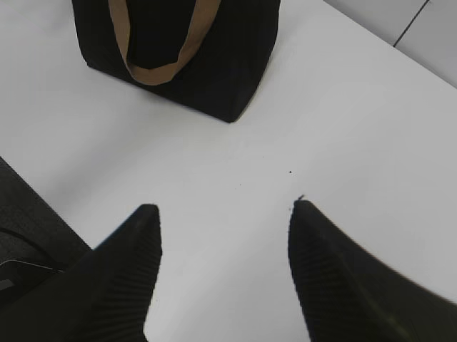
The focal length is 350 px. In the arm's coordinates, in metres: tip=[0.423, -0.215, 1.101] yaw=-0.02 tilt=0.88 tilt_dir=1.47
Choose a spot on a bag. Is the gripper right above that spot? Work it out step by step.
Bag: pixel (215, 64)
Going straight down, the gripper lands at: (196, 299)
Gap right in the picture: about 0.013 m
Gap up in the picture: about 0.273 m
Picture right, in the arm's axes = (cos(yaw), sin(yaw)) = (cos(-0.02), sin(-0.02)) = (1.000, -0.020)
Picture up, in the arm's axes = (-sin(yaw), cos(yaw)) = (0.020, 1.000)
Move = gap right * picture right + gap up * picture up = 0.013 * (1.000, -0.020) + 0.273 * (0.020, 1.000) = (0.018, 0.273) m
New position = tip + move = (0.423, -0.215) + (0.018, 0.273) = (0.441, 0.058) m
Distance to move = sqrt(0.018^2 + 0.273^2) = 0.274 m
Lined up (within 0.02 m)? 0.274 >= 0.02, so no
